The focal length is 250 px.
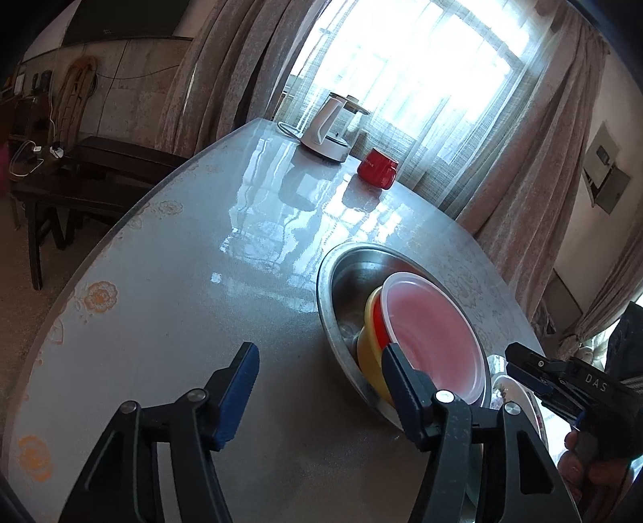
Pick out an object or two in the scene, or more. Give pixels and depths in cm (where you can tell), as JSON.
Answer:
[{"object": "pink-and-white bowl", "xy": [434, 334], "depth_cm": 19.6}, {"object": "white electric kettle", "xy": [331, 124], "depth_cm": 48.4}, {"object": "steel basin", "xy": [342, 281]}, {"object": "dark bench", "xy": [93, 169]}, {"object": "red bowl", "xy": [377, 317], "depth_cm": 14.5}, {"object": "red mug", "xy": [377, 169], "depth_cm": 55.0}]

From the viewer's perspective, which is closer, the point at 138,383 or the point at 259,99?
the point at 138,383

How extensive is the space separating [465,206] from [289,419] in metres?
1.237

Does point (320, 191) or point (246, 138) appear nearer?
point (320, 191)

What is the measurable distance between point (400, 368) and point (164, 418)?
9.0 centimetres

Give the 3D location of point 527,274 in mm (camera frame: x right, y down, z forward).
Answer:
(1236, -34, 1073)

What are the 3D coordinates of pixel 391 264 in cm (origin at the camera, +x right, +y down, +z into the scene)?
(6.6, -1.4, 21.8)

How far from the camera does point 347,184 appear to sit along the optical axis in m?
0.483

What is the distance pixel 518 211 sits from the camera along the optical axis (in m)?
0.842

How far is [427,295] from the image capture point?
0.638 ft

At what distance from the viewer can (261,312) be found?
17.4cm

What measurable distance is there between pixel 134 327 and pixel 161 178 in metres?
0.945

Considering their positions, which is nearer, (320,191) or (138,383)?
(138,383)

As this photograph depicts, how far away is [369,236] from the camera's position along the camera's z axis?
0.353 metres

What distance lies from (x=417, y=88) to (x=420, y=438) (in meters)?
1.196

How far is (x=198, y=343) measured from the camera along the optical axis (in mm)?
134

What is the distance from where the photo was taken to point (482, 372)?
15.7 centimetres

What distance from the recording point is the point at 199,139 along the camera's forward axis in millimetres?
871
